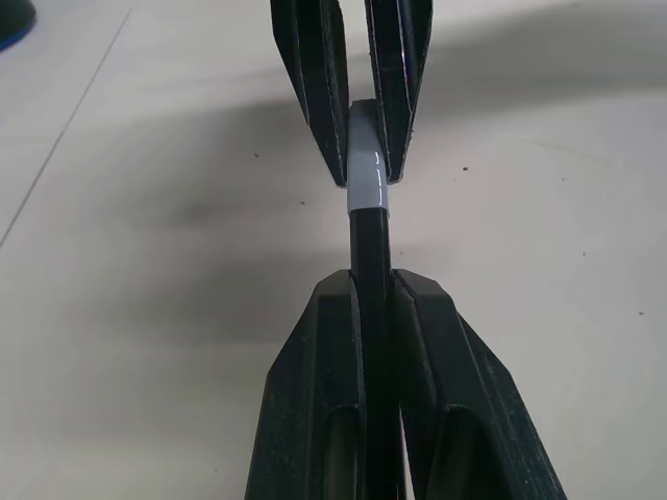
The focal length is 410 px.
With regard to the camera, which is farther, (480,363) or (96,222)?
(96,222)

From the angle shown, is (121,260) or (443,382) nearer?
(443,382)

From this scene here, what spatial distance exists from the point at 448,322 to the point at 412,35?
0.065 m

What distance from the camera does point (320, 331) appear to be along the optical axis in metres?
0.070

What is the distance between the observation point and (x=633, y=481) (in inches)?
4.21

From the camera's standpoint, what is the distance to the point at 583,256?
0.146 m

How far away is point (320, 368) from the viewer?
6.4 centimetres

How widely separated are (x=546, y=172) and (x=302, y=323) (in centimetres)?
14.0

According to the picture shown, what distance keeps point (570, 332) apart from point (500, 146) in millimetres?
88

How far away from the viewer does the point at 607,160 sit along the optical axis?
0.552 ft

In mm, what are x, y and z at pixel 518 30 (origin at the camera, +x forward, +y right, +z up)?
(227, 103, 124)

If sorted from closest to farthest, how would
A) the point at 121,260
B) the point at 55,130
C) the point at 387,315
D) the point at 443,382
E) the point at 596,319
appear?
the point at 443,382
the point at 387,315
the point at 596,319
the point at 121,260
the point at 55,130

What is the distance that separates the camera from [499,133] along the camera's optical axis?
7.31 inches

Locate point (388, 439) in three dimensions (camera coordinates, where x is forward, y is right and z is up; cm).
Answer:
(7.6, 1.0, -3.5)

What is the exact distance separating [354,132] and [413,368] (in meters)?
0.064

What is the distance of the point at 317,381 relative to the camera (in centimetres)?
6.2

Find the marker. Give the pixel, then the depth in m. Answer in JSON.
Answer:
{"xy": [371, 260], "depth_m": 0.093}

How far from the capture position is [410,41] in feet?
0.302
